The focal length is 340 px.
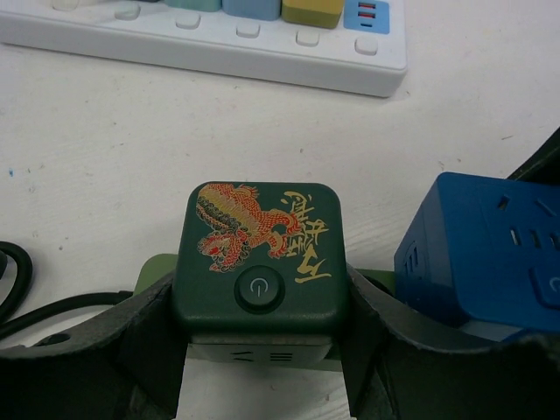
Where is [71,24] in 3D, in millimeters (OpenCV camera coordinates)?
(-143, -126, 225)

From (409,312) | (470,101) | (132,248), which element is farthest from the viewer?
(470,101)

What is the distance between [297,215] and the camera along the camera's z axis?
0.12 meters

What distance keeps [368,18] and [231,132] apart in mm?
131

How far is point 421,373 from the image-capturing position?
61mm

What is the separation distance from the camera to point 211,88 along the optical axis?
0.25 meters

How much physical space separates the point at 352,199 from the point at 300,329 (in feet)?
0.46

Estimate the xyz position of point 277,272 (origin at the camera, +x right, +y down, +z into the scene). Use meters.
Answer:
(-0.002, 0.019, 0.108)

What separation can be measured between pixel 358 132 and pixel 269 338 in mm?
182

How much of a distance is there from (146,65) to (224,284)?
215mm

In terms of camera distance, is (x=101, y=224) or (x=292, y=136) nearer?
(x=101, y=224)

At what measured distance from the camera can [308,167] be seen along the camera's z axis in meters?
0.23

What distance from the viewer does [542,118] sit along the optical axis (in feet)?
0.88

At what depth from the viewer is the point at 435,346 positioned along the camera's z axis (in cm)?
6.4

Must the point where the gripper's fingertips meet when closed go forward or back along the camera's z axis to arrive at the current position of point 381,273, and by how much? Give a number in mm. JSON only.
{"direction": "forward", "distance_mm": 23}

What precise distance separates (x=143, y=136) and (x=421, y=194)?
0.19 metres

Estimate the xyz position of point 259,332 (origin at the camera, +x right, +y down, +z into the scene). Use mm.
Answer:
(-8, 35, 101)

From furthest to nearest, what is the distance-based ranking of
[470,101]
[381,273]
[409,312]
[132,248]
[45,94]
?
[470,101] > [45,94] > [132,248] > [381,273] > [409,312]

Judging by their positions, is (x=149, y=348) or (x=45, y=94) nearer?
(x=149, y=348)

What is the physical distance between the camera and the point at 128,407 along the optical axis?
8.0 centimetres

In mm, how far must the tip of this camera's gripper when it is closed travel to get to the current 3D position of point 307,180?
96

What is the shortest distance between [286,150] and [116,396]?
186mm

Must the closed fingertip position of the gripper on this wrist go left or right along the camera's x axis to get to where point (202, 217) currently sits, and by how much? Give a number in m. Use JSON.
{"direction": "left", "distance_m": 0.020}

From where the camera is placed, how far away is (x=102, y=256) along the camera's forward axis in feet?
0.66

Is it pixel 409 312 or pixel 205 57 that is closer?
pixel 409 312

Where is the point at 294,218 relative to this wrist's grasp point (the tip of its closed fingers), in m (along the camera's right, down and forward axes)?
(0.011, -0.023, -0.030)

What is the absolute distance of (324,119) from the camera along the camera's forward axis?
0.815 feet
